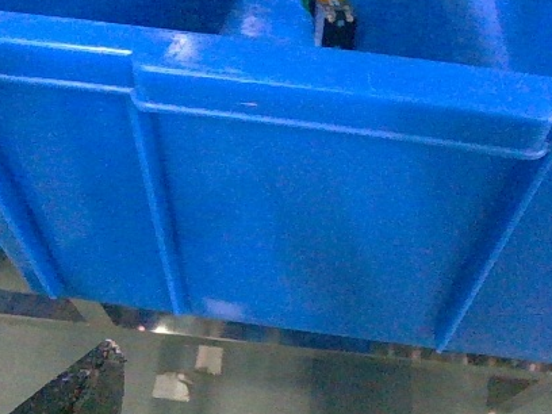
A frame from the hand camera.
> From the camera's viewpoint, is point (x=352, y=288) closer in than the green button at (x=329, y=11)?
Yes
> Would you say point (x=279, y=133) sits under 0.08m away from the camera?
No
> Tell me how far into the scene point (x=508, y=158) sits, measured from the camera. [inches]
Maybe 6.8in.
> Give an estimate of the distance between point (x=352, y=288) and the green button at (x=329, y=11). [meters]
Close to 0.310m.
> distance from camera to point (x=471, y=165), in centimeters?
Estimated at 17.7cm.
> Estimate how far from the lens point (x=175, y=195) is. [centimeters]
Its depth is about 21.3cm.
